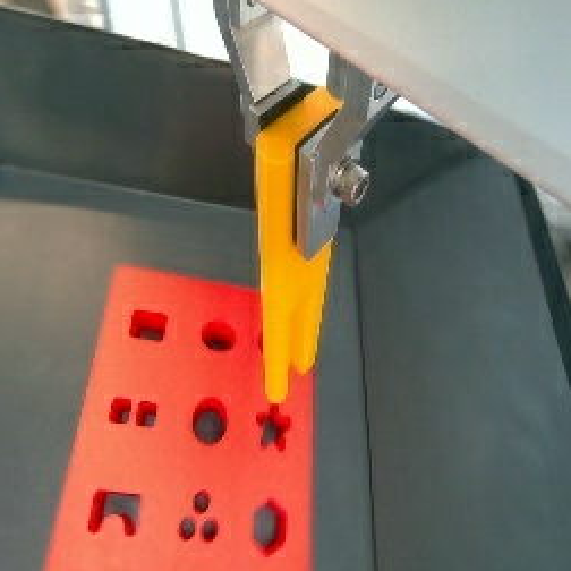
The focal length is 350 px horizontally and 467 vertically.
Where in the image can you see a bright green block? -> Not in the image.
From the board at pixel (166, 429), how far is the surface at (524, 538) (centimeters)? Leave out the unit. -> 34.2
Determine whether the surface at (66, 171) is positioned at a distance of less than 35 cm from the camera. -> Nope.
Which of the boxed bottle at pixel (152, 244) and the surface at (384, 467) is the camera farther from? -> Can't see any boxed bottle.
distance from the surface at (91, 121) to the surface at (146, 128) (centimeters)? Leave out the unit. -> 6.3
